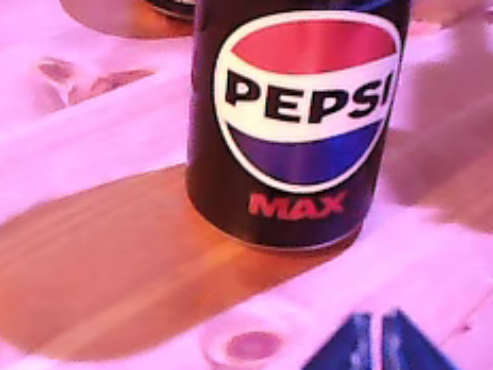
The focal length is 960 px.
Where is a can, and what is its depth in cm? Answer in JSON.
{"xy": [302, 5], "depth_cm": 25.2}
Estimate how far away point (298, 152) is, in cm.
28.2
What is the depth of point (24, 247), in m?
0.304
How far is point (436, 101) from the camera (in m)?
0.407
